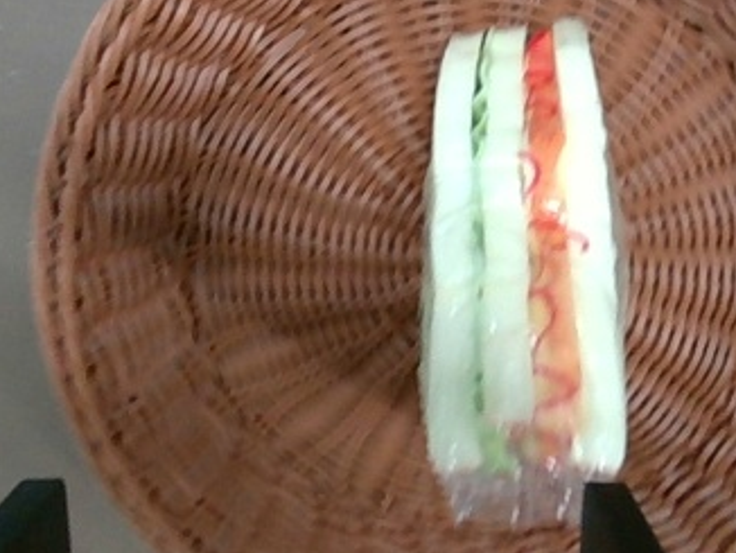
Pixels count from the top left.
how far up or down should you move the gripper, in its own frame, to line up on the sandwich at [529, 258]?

29 millimeters up

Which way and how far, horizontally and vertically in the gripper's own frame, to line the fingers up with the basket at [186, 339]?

65 millimeters left and 21 millimeters down

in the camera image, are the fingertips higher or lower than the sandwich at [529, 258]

lower

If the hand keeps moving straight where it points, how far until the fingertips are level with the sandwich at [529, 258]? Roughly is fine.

75 millimeters

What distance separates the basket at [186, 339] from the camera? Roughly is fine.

325 millimeters

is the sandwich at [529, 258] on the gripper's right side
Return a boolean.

true

